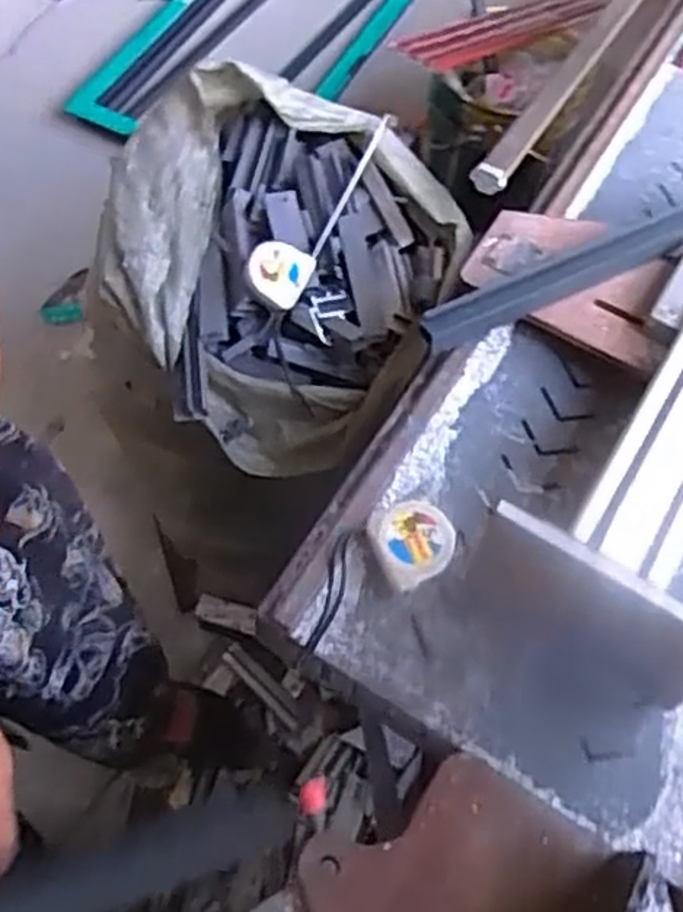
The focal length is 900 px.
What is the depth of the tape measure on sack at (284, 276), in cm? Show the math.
Edges: (247, 259), (306, 288)
True span ≈ 7.1 cm
Span in pixels = √((306 - 247)² + (288 - 259)²) = 66 px
Depth = focal length × true span / span in pixels = 900 × 7.1 / 66 = 96.8 cm
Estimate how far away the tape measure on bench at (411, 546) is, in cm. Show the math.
Edges: (394, 503), (433, 580)
True span ≈ 7.1 cm
Span in pixels = √((433 - 394)² + (580 - 503)²) = 86 px
Depth = focal length × true span / span in pixels = 900 × 7.1 / 86 = 74.3 cm
